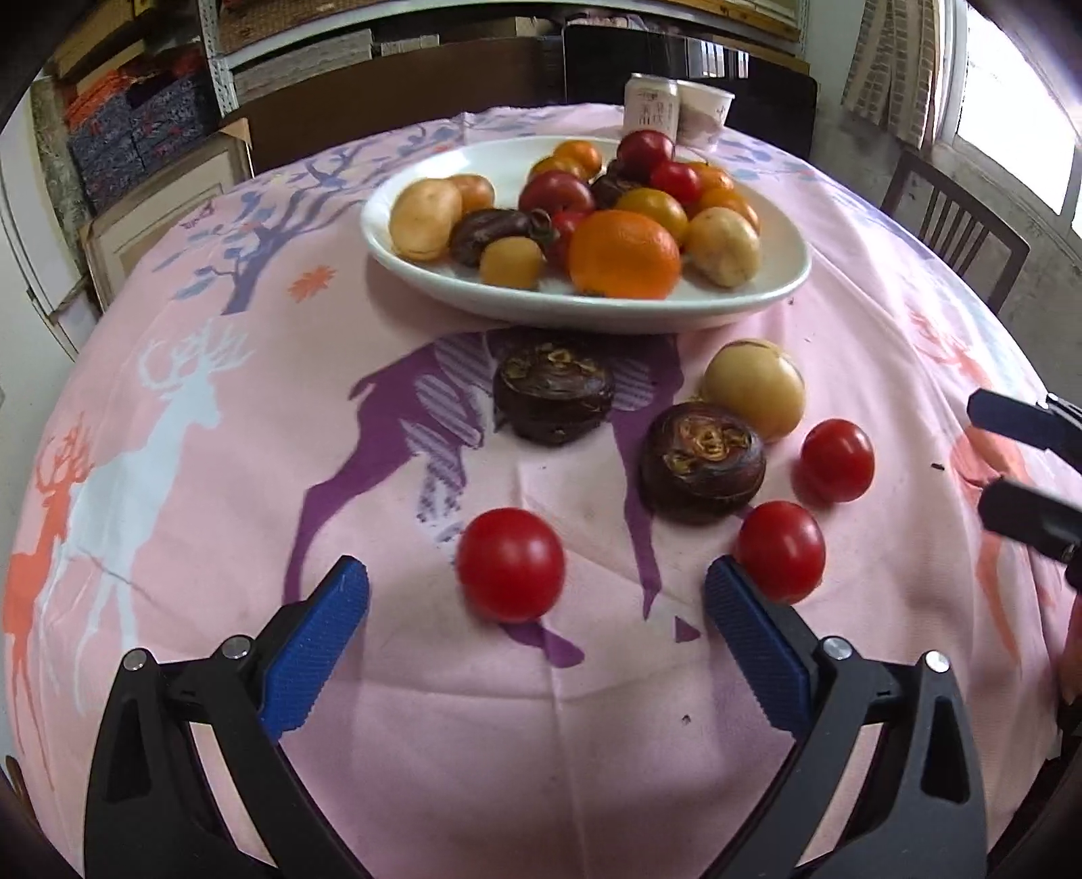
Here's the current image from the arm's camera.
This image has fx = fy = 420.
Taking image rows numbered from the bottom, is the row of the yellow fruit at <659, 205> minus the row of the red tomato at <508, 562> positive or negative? positive
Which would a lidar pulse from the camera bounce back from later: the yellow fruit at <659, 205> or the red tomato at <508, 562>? the yellow fruit
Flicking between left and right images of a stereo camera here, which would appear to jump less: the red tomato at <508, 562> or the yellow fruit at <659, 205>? the yellow fruit
